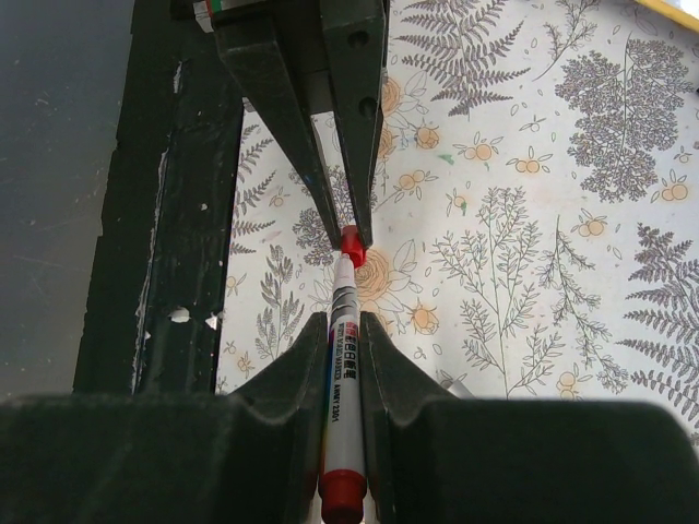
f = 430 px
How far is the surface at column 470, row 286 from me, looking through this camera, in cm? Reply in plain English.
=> The surface at column 470, row 286 appears at a camera distance of 30.0 cm.
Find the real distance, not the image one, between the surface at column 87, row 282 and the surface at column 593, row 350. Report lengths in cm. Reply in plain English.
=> The segment joining the surface at column 87, row 282 and the surface at column 593, row 350 has a length of 39.1 cm.
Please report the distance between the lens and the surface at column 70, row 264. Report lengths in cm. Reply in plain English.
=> The surface at column 70, row 264 lies at roughly 36.6 cm from the camera.
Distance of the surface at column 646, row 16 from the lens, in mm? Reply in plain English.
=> The surface at column 646, row 16 appears at a camera distance of 320 mm.
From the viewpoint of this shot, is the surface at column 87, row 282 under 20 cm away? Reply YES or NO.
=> NO
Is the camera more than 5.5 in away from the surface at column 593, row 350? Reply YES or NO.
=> YES
